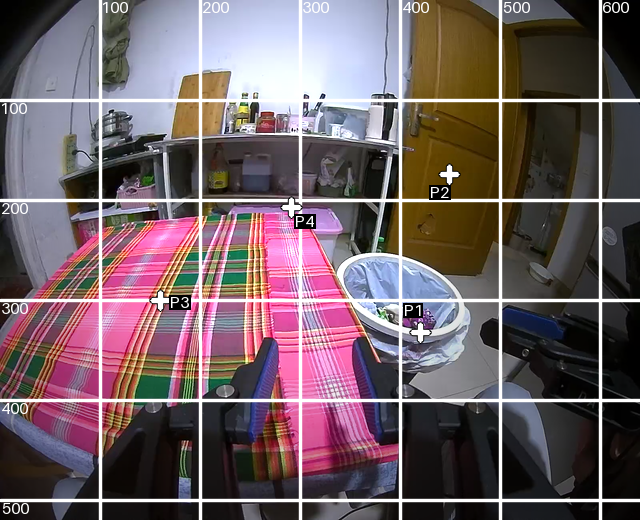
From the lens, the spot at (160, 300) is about 0.28 meters away.
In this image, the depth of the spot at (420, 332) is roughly 0.33 meters.
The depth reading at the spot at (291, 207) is 1.29 meters.
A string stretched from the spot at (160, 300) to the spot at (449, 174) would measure 1.40 meters.
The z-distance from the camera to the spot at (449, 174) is 1.12 meters.
